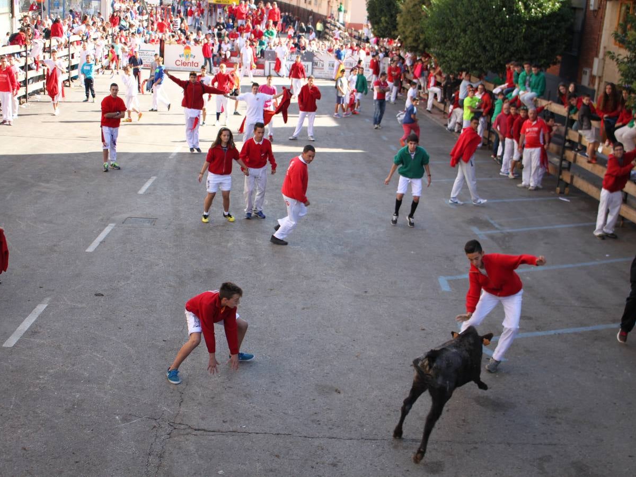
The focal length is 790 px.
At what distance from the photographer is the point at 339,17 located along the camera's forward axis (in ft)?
206

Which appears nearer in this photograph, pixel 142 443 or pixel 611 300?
pixel 142 443

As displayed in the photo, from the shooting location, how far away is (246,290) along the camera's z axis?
11209 mm

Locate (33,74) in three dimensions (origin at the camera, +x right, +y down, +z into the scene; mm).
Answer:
(-10143, -5853, 28319)

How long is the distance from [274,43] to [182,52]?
5.78m

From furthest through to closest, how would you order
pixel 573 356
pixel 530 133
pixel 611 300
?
pixel 530 133
pixel 611 300
pixel 573 356

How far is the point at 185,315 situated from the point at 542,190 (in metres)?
11.7

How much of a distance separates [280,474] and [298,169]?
6.99 m

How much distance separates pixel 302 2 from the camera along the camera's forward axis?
75087mm

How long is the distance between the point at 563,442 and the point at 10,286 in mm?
7500

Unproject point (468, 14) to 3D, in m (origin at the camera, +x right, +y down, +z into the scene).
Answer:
(4.84, -7.24, 25.41)

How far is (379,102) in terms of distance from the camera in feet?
86.6

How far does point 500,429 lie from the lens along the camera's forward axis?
7.81m

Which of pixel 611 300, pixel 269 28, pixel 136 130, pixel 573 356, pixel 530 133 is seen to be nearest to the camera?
pixel 573 356

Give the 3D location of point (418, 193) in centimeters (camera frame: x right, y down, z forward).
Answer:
(189, -84, 1480)

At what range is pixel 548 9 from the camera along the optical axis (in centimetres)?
2483

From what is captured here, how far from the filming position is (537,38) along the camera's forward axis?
25178mm

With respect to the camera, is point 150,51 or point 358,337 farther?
point 150,51

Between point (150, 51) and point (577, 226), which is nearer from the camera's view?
point (577, 226)

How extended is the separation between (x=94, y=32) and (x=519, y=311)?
3478cm

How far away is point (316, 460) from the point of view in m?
7.13

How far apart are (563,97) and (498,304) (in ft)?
36.6

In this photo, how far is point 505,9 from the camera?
2444 centimetres
